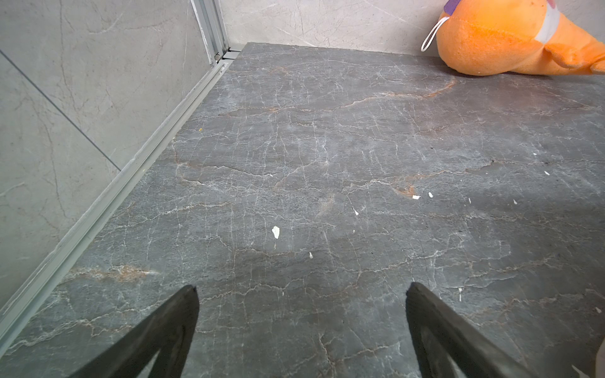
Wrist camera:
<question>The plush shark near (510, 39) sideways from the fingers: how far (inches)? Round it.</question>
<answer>9 in right</answer>
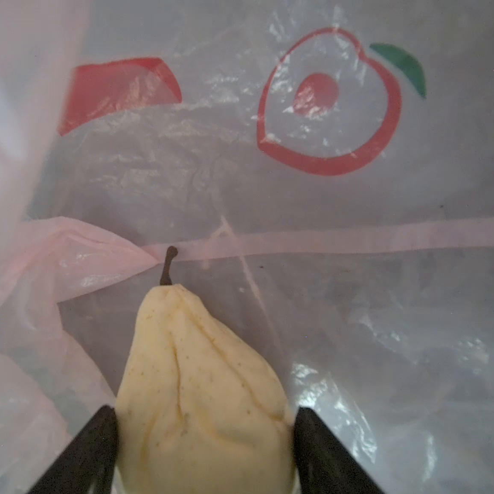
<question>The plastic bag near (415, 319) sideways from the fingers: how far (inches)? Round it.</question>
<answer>3 in right</answer>
